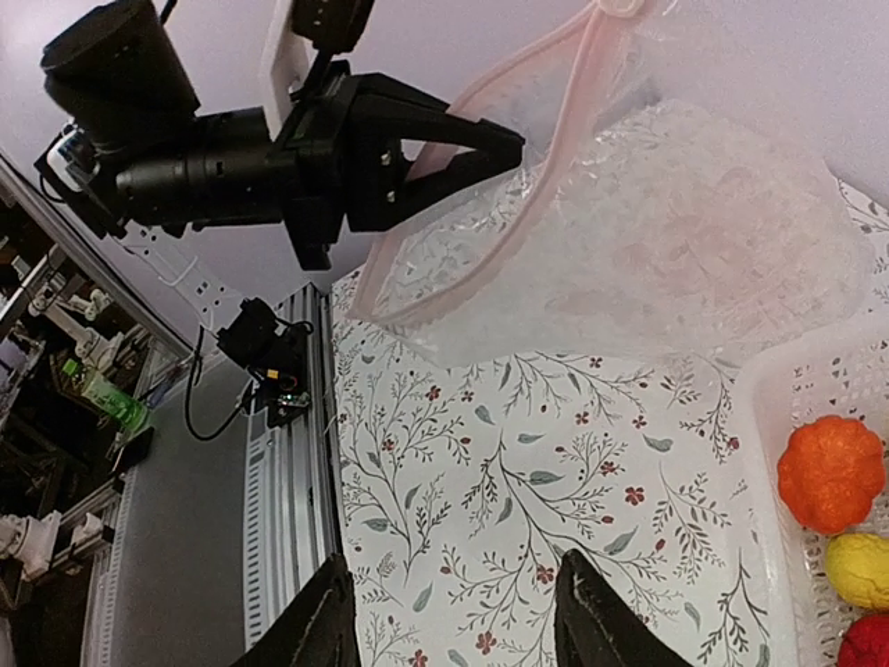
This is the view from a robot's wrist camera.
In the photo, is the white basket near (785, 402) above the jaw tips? yes
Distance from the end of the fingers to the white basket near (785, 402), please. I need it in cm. 28.4
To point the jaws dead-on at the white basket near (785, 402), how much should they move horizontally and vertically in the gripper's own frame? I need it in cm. 22.9 right, 6.8 down
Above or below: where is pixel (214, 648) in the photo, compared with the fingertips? below
